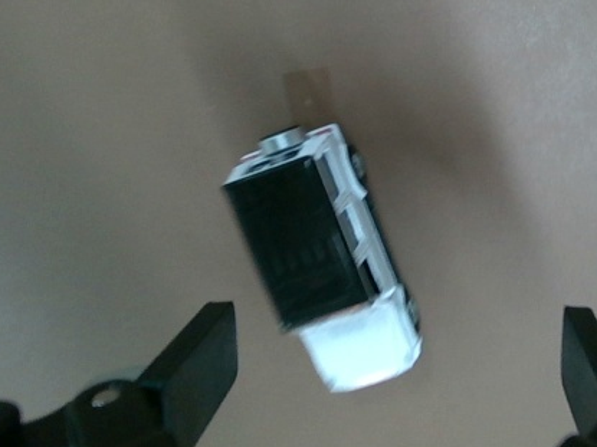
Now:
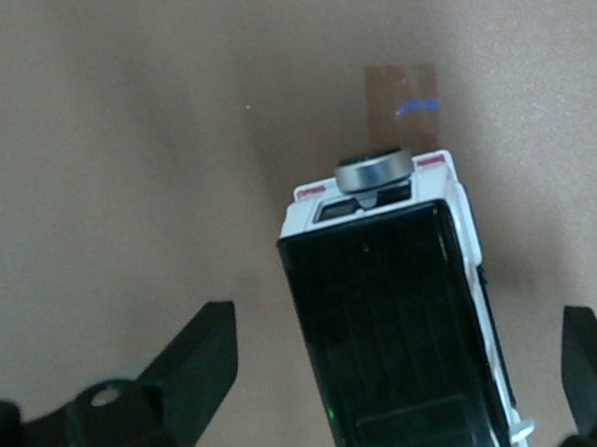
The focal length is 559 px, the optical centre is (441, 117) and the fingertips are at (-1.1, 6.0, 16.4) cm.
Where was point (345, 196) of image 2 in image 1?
[265, 158]
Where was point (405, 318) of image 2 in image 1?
[297, 224]
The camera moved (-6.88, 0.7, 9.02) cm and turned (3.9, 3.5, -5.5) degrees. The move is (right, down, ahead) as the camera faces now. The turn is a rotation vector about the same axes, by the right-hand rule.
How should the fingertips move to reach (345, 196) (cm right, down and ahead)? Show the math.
Same point in image 1: (265, 158)
Lens distortion: small
With the camera's turn undone = (265, 158) rotated by (-3.9, -3.5, 5.5) degrees = (220, 179)
Disparity in x = 220 - 345 = -125 px
Pixels from centre = 220 - 441 = -221 px
Depth = (focal length * move right - pixels from centre * move ahead) / disparity = (559 * (-6.88) - (-221) * 9.02) / (-125) = (-3845.92 - (-1993.42)) / (-125) = -1852.5 / (-125) = 14.8 cm
Right of the camera = (x - centre x) * depth / focal length = (345 - 441) * 14.8 / 559 = -2.5 cm
Down from the camera = (y - centre y) * depth / focal length = (196 - 117) * 14.8 / 559 = 2.1 cm
From the fingertips = (right, down, depth) - fingertips = (-2.5, 2.1, 14.8) - (-1.1, 6.0, 16.4) = (-1.4, -3.9, -1.6) cm
Between the fingers? no
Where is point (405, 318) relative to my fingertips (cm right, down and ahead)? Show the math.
Same point in image 1: (297, 224)
Lens distortion: small
With the camera's turn undone = (297, 224) rotated by (-3.9, -3.5, 5.5) degrees = (246, 250)
Disparity in x = 246 - 405 = -159 px
Pixels from centre = 246 - 441 = -195 px
Depth = (focal length * move right - pixels from centre * move ahead) / disparity = (559 * (-6.88) - (-195) * 9.02) / (-159) = (-3845.92 - (-1758.9)) / (-159) = -2087.02 / (-159) = 13.1 cm
Right of the camera = (x - centre x) * depth / focal length = (405 - 441) * 13.1 / 559 = -0.8 cm
Down from the camera = (y - centre y) * depth / focal length = (318 - 117) * 13.1 / 559 = 4.7 cm
From the fingertips = (right, down, depth) - fingertips = (-0.8, 4.7, 13.1) - (-1.1, 6.0, 16.4) = (0.3, -1.3, -3.3) cm
Between the fingers? maybe
